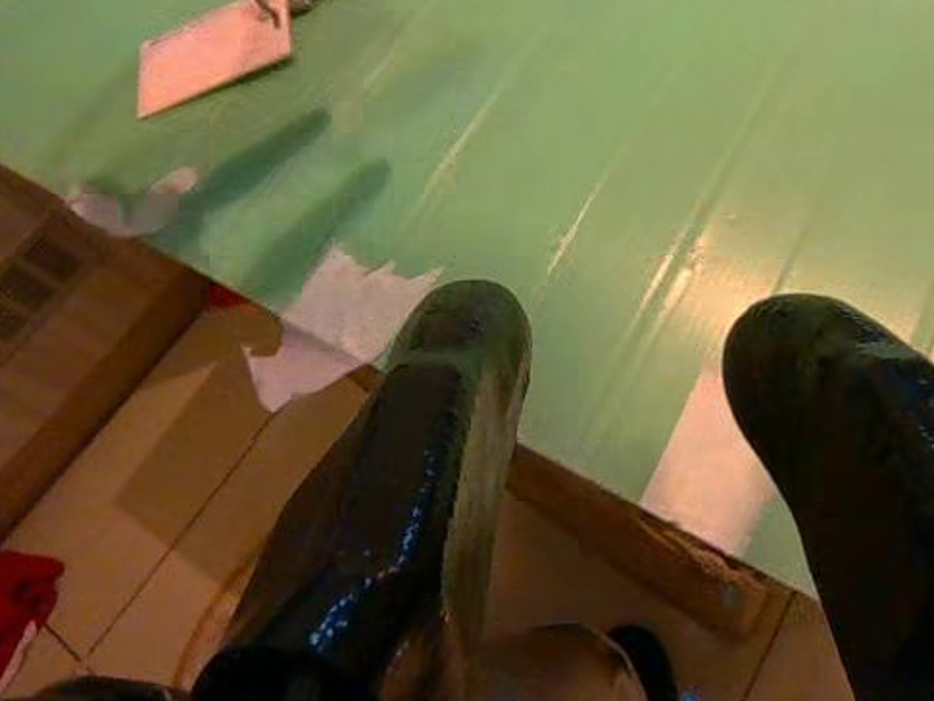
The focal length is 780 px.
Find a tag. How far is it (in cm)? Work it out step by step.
Pixel: (235, 41)
Endpoints: (138, 81), (289, 18)
Span in pixels = √((289 − 138)² + (81 − 18)²) = 164 px
Physical span ≈ 7.4 cm
Depth = focal length × physical span / span in pixels = 780 × 7.4 / 164 = 35.2 cm
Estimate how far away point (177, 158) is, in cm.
32.1
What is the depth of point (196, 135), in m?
0.325
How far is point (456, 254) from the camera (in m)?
0.273
